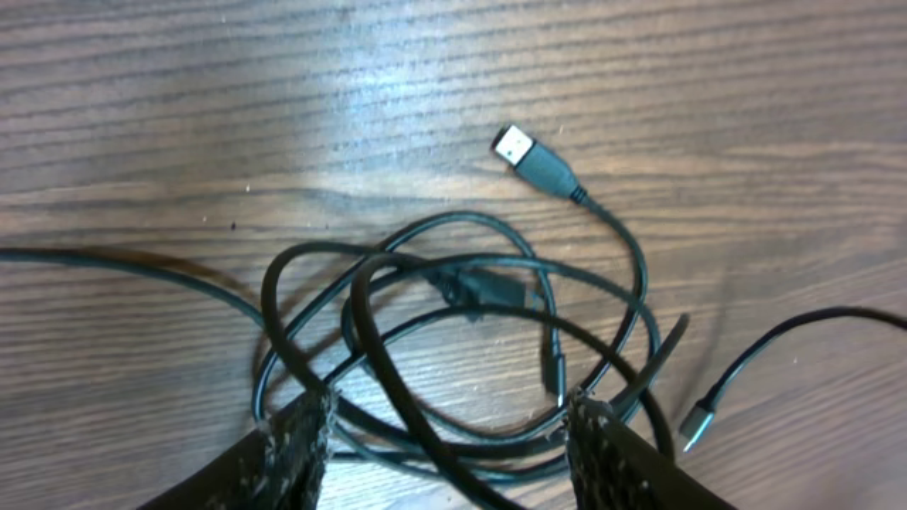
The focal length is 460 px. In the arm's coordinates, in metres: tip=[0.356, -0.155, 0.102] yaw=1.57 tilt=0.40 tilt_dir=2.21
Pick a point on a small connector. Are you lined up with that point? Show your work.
Small connector: pixel (540, 167)
Spot straight below the gripper: (371, 280)
Gap right in the image: about 0.072 m
Gap up in the image: about 0.048 m
Image right, in the arm's axes = (cos(yaw), sin(yaw)) = (cos(1.57), sin(1.57)) = (0.001, 1.000)
Image up, in the arm's axes = (-sin(yaw), cos(yaw)) = (-1.000, 0.001)
Move = gap right * image right + gap up * image up = 0.072 * (0.001, 1.000) + 0.048 * (-1.000, 0.001) = (-0.048, 0.072) m
New position = tip + move = (0.356, -0.155) + (-0.048, 0.072) = (0.308, -0.083) m
Distance to move = sqrt((-0.048)^2 + 0.072^2) = 0.087 m
Lined up (within 0.02 m)? 0.087 >= 0.02, so no
